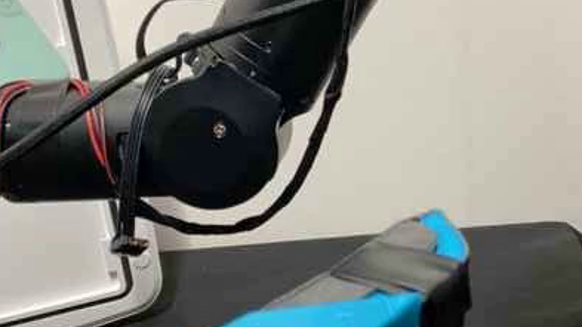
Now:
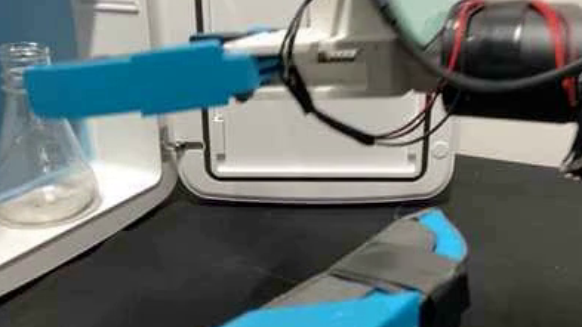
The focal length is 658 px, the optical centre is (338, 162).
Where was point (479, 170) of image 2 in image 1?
[205, 263]
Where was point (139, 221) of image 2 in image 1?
out of view
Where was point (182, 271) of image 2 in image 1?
out of view
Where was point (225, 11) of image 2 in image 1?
out of view
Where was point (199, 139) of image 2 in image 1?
out of view
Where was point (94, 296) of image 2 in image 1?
out of view
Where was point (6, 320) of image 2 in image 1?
out of view
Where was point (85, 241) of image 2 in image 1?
out of view
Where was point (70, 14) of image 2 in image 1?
out of view
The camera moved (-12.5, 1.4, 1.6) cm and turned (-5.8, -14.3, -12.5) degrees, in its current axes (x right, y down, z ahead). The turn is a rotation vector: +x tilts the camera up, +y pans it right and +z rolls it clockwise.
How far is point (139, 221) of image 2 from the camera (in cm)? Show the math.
In image 1: out of view, so can't triangulate
Estimated depth ~ 59.2 cm
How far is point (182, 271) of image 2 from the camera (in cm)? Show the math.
In image 1: out of view, so can't triangulate
Estimated depth ~ 51.3 cm
